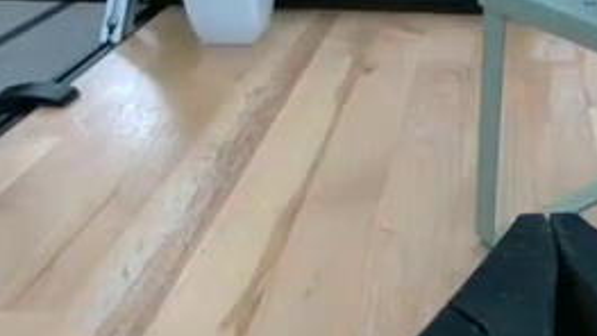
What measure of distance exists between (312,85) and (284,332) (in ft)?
0.941

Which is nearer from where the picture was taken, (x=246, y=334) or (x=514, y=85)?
(x=246, y=334)

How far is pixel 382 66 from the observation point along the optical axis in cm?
63.7

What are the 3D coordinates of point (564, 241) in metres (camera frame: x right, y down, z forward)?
(0.033, 0.009, 0.089)

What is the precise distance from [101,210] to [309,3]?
0.377 meters

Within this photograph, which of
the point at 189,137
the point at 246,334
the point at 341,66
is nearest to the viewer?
the point at 246,334

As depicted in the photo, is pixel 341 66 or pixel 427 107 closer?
pixel 427 107

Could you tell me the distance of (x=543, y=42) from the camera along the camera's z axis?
0.664 meters

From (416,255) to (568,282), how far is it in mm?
329

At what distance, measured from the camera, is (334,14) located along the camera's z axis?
76.4 centimetres

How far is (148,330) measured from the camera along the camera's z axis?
38.4 centimetres

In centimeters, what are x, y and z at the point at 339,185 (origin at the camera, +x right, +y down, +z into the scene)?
(2.8, 1.1, 47.7)

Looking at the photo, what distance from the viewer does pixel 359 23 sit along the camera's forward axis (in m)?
0.739

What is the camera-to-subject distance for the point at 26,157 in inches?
21.50

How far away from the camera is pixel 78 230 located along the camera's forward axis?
1.519 feet

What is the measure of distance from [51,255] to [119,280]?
0.165ft

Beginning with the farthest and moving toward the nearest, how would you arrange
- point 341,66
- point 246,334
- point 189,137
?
point 341,66 → point 189,137 → point 246,334

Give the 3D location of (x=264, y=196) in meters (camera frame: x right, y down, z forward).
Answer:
(-0.018, 0.017, 0.476)

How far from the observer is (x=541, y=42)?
66.5 centimetres

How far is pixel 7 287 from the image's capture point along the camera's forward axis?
16.75 inches

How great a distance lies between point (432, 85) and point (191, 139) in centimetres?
19.3

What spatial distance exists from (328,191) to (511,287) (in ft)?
1.301
